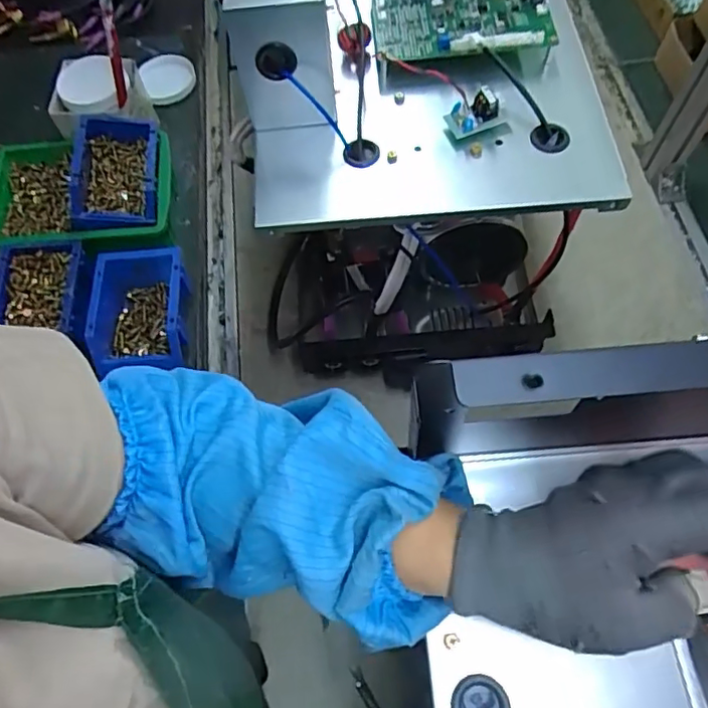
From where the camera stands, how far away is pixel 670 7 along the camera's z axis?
3.200 ft

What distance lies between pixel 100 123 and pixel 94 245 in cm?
17.6

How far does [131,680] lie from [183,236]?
68.9 cm

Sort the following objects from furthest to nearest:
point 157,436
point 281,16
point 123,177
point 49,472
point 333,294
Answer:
point 123,177, point 333,294, point 281,16, point 157,436, point 49,472

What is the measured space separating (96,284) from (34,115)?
1.404 ft

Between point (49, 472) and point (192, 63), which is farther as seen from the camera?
point (192, 63)

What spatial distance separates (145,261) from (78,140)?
7.82 inches

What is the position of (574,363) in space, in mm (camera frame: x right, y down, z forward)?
(83, 4, 221)

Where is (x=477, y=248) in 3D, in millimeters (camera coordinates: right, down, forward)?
(148, -127, 704)

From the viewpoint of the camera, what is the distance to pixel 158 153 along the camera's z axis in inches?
31.71

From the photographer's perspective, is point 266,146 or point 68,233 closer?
point 266,146

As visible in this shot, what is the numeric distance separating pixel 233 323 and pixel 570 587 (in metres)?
0.61

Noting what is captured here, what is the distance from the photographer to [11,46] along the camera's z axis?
3.278 ft

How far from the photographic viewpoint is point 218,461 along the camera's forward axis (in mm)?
315

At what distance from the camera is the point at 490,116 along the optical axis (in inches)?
18.43

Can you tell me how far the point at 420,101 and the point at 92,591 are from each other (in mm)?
446

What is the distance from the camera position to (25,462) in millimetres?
236

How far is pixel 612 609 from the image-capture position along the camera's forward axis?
0.25 metres

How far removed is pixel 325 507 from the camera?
0.970ft

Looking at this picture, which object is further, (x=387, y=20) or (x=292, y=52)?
(x=387, y=20)

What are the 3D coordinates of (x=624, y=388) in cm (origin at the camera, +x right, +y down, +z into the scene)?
(10.0, 1.3, 21.9)

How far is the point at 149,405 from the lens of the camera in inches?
12.15

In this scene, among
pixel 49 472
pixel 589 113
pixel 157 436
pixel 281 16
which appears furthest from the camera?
pixel 589 113
